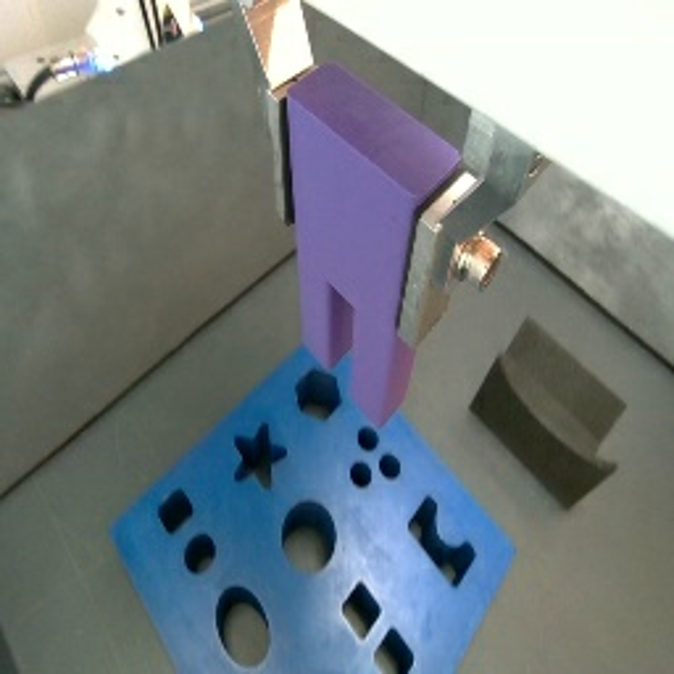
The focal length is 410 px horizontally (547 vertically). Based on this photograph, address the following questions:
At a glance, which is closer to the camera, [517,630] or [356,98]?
[356,98]

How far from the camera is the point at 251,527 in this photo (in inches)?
12.58

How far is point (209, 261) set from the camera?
455 millimetres

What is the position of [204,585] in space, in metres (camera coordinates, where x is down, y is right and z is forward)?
(0.134, -0.091, 0.298)

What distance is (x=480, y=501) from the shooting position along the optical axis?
400 millimetres

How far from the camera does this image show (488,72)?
72 millimetres

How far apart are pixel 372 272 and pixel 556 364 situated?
0.395 meters

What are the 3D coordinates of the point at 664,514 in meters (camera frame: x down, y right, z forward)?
(0.132, 0.339, 0.413)

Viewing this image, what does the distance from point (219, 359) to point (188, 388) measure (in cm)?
4.0

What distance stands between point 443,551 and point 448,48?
324 mm

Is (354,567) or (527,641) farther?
(527,641)

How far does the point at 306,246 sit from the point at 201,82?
34.6 centimetres

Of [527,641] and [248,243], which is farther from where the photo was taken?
[248,243]

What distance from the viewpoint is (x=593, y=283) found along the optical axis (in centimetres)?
52.8

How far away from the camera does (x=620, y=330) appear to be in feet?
1.709

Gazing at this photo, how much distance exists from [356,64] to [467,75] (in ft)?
1.767

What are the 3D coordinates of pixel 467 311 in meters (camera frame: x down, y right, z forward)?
(-0.026, 0.171, 0.510)

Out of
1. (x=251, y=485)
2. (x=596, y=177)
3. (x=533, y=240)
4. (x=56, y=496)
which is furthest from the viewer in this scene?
(x=533, y=240)

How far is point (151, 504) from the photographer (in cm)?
32.0

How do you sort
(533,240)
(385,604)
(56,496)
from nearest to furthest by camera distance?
(385,604)
(56,496)
(533,240)

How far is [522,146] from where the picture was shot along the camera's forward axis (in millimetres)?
89

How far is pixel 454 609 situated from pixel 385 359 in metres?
0.221

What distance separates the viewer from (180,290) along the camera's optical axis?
43.7 cm
